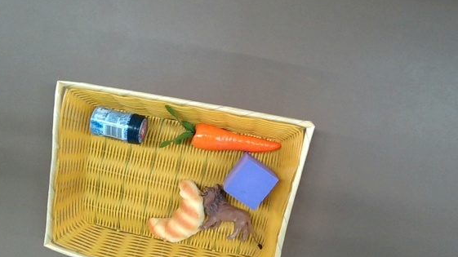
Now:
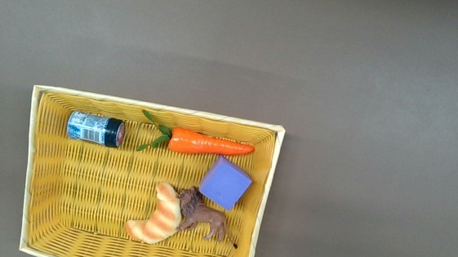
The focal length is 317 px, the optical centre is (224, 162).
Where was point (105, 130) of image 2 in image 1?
[128, 127]
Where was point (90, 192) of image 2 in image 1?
[112, 188]
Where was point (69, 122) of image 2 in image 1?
[92, 118]
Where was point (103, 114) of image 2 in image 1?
[125, 110]
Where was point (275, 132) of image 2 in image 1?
[304, 128]
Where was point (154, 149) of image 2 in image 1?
[177, 146]
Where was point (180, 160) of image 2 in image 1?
[204, 157]
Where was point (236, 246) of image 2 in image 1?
[261, 247]
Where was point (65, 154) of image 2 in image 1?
[88, 151]
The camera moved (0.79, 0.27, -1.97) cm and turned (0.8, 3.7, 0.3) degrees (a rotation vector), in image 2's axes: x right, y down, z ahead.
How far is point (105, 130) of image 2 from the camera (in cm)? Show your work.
Same point in image 1: (128, 127)
Lens distortion: small
Without the rotation = (128, 127) rotated by (-0.8, -3.7, -0.3) degrees = (105, 131)
Parallax in y = 131 - 130 = 1 px, too small to triangulate
Depth by eye ≈ 50.1 cm
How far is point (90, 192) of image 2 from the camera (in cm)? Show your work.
Same point in image 1: (112, 188)
Lens distortion: small
Without the rotation = (112, 188) rotated by (-0.8, -3.7, -0.3) degrees = (88, 194)
Parallax in x = 88 - 90 = -2 px, too small to triangulate
Depth by eye ≈ 56.7 cm
